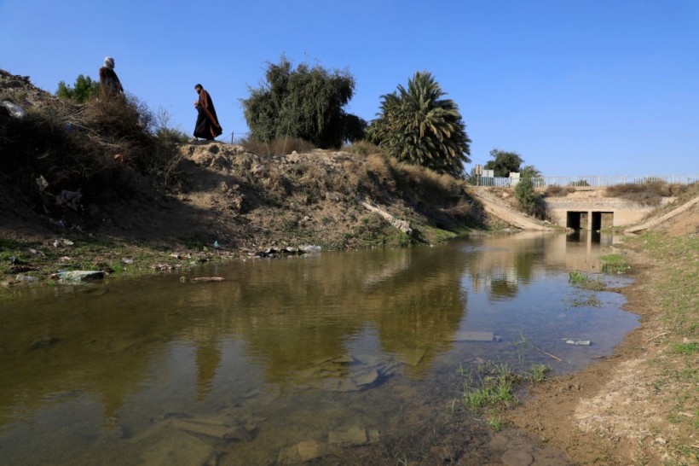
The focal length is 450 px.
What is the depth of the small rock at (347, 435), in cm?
366.4
